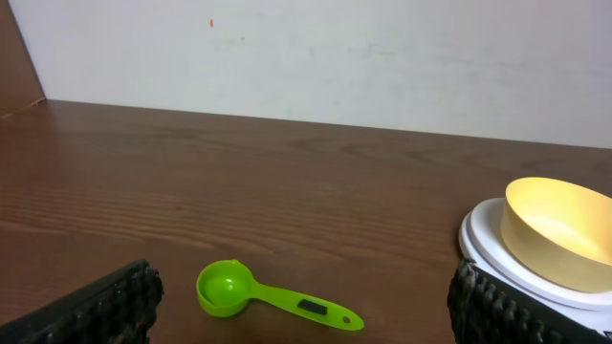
<question>In which lateral direction, left or right, does the green scoop near x=273, y=295 sit relative to the gripper?</question>
<answer>left</answer>
<question>Are my finger tips less than 40 cm off from the white scale near x=488, y=250?</question>
<answer>Yes</answer>
<question>gripper pushed 24 cm where it points... still short of the pale yellow bowl near x=560, y=232?</question>
<answer>No</answer>
<question>Need to know: does aligning with the pale yellow bowl near x=560, y=232 require a leftward move of the jaws?</question>
<answer>No</answer>
<question>Where does the green scoop near x=273, y=295 lie vertically with respect to the gripper's line of approach, according to the wrist camera? (in centimeters) Use signs: + is down.</question>
<answer>13.5</answer>
<question>Determine if the end effector, advanced 20 cm along its pointing direction, would still be short of the green scoop near x=273, y=295.</question>
<answer>No</answer>
